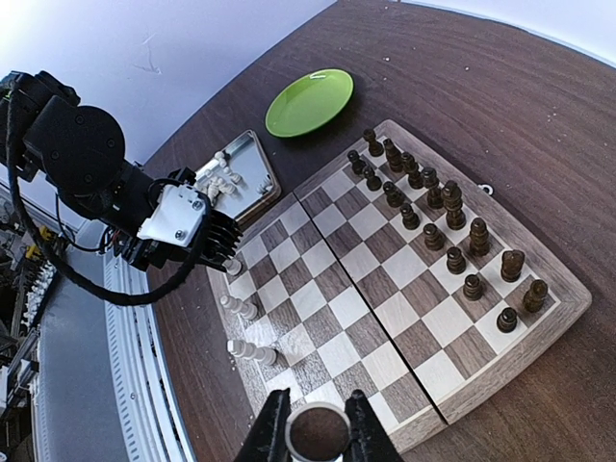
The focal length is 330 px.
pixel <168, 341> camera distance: 40 centimetres
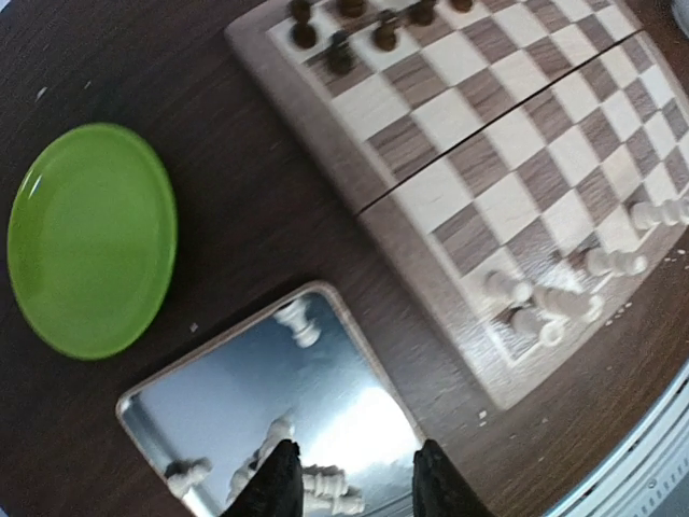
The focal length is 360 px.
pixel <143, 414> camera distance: 21 centimetres
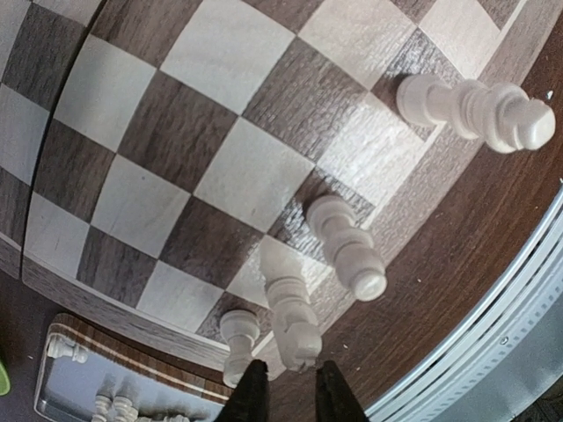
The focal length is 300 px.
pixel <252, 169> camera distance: 9 centimetres
